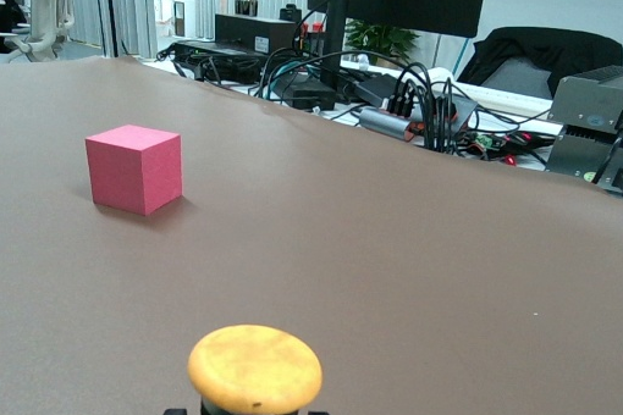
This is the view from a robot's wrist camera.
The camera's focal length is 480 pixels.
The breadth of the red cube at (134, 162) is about 8.0 cm.
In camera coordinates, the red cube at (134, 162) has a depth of 39.3 cm.
